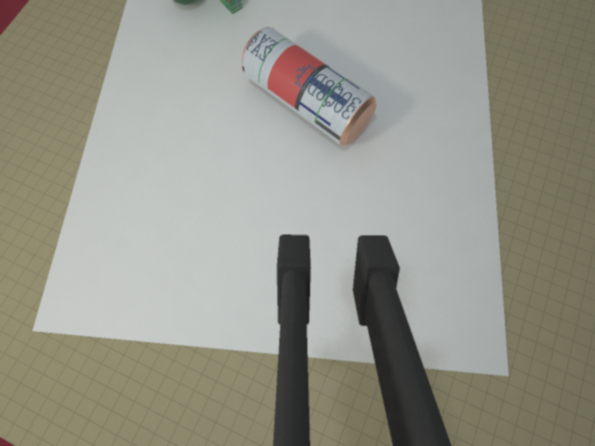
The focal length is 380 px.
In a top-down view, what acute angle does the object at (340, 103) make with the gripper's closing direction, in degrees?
40 deg
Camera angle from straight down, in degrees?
17 deg
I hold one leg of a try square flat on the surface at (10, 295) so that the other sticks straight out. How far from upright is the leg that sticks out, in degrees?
0 deg
